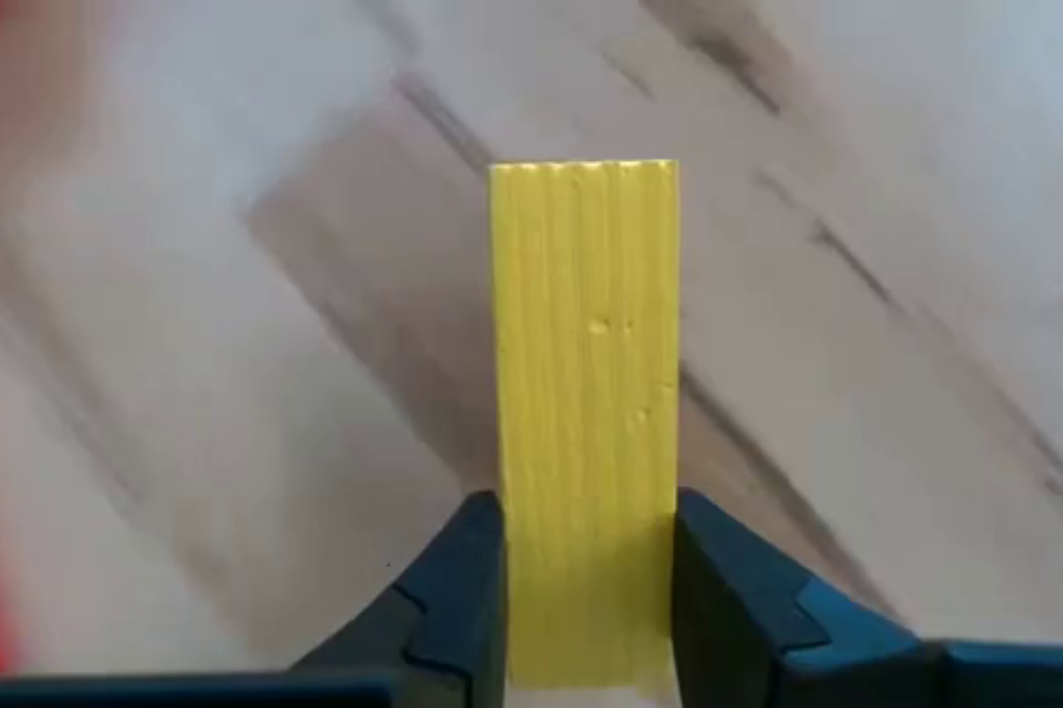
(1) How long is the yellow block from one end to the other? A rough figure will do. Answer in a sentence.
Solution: Along its longest axis, the yellow block measures 3 inches.
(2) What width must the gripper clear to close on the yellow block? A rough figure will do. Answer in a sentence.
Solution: The yellow block has a width of 1 inch.
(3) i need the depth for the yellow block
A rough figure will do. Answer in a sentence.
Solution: The yellow block lies at roughly 3 inches from the camera.
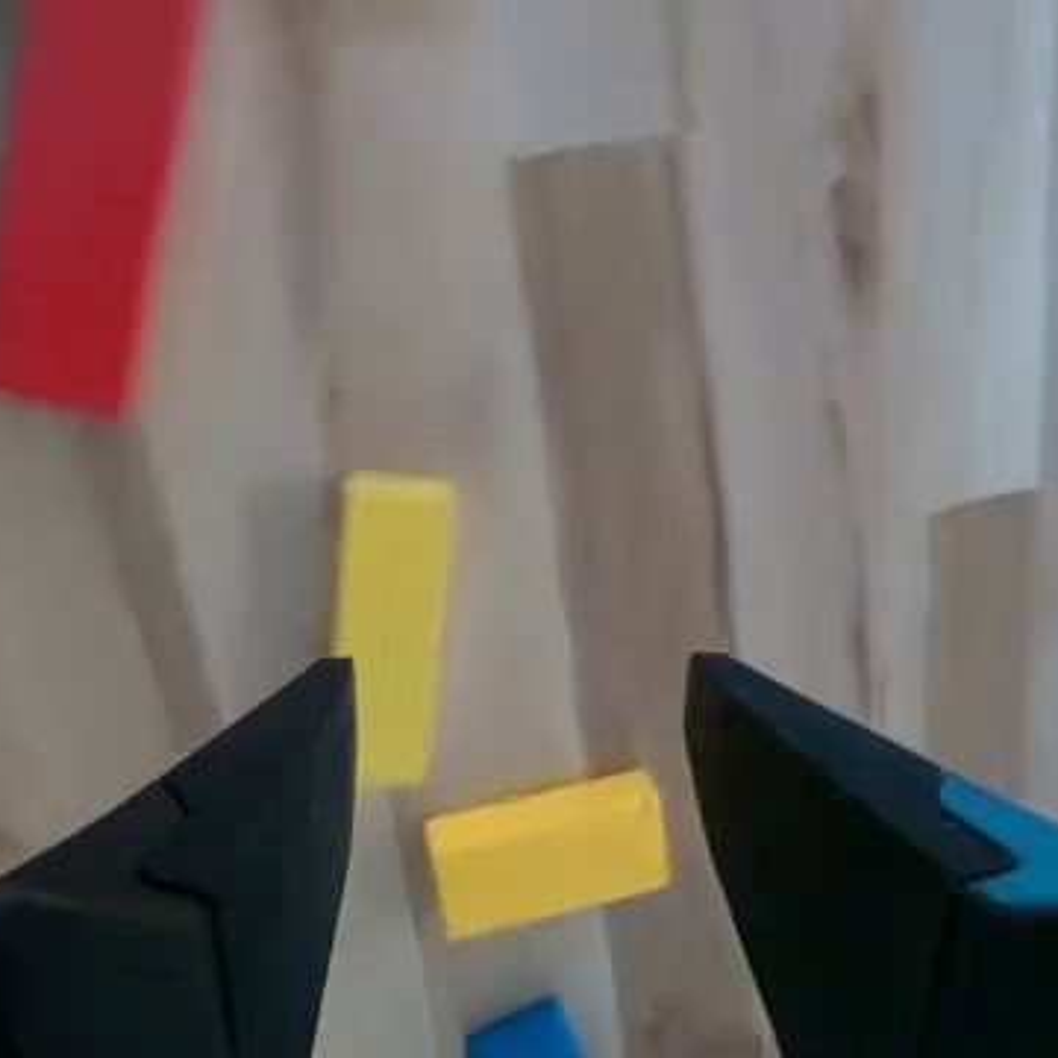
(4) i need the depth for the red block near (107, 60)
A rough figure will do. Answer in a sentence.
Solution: The red block near (107, 60) lies at roughly 7 inches from the camera.
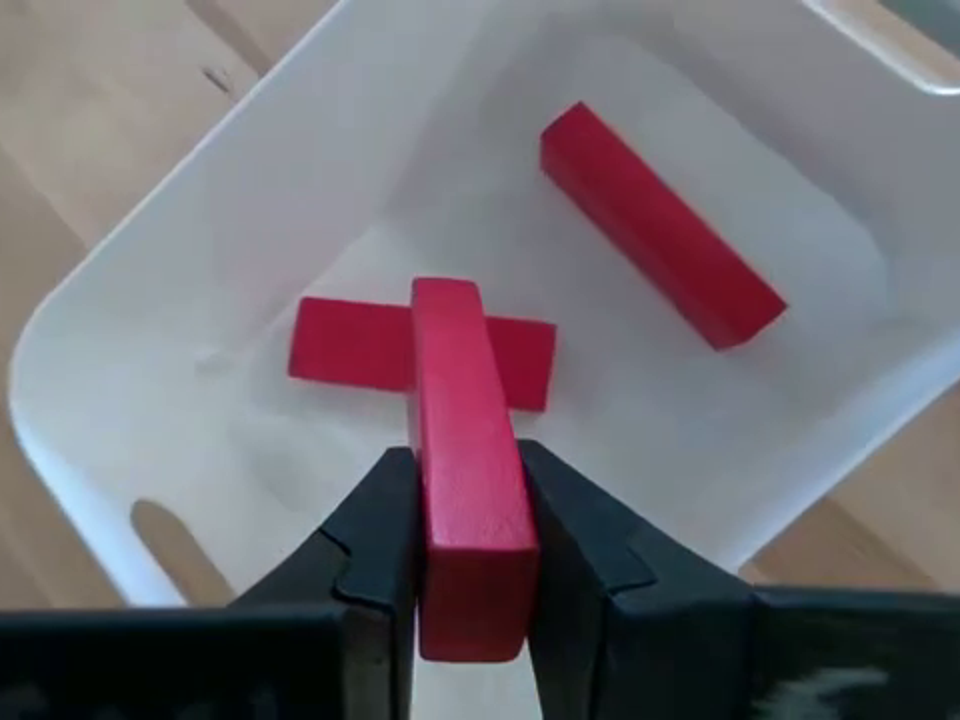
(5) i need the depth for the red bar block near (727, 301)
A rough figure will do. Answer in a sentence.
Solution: The red bar block near (727, 301) lies at roughly 7 inches from the camera.
